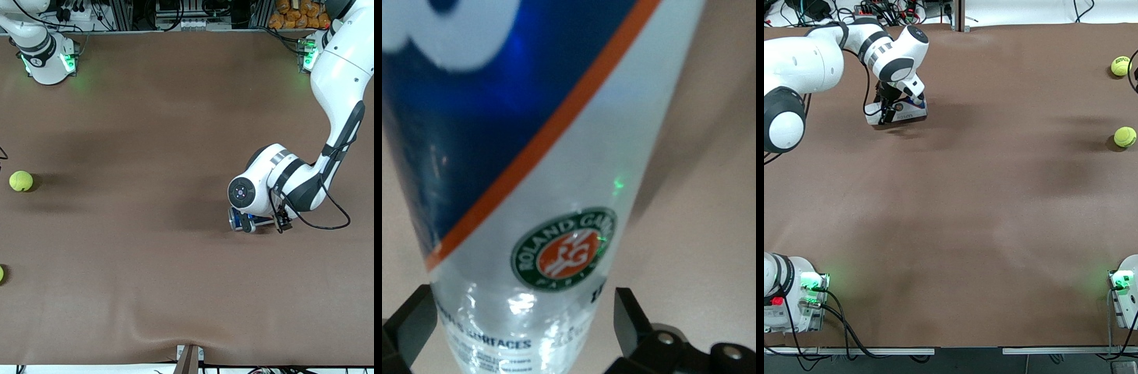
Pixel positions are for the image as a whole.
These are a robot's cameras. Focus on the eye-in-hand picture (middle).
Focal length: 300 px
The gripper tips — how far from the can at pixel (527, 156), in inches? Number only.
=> 4.0
